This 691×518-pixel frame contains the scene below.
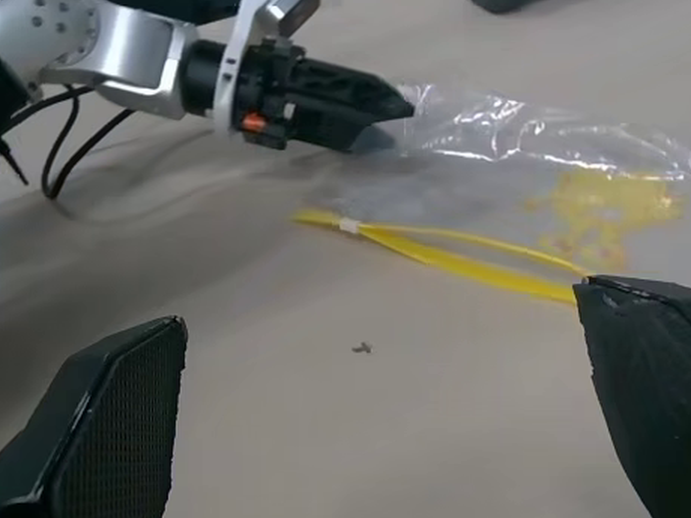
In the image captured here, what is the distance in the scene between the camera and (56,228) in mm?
408

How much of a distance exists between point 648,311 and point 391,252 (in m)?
0.253

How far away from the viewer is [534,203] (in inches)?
13.51

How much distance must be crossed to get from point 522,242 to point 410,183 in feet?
0.290

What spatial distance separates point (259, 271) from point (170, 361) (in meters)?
0.243

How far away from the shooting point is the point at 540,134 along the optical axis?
1.302ft

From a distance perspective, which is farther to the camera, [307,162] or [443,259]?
[307,162]

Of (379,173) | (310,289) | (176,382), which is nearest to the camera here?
(176,382)

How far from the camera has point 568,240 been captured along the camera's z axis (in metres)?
0.315

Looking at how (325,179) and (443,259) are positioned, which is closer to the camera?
(443,259)

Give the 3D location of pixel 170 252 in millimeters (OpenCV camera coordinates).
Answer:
(-108, -4, 364)

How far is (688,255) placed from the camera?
11.57 inches

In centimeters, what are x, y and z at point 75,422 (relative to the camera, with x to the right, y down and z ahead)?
(-3.0, 1.8, 6.4)

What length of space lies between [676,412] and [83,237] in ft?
1.275

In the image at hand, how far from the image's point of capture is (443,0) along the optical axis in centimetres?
67.0

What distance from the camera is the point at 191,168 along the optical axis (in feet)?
1.445

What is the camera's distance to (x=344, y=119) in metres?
0.364

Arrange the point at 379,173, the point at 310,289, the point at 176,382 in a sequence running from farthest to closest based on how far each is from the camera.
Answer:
the point at 379,173 > the point at 310,289 > the point at 176,382

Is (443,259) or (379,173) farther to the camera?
(379,173)

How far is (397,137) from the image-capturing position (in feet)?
1.398

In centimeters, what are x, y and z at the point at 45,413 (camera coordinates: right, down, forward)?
(-3.4, 1.8, 6.6)

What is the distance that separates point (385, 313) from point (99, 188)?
0.263m

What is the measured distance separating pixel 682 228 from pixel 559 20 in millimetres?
338
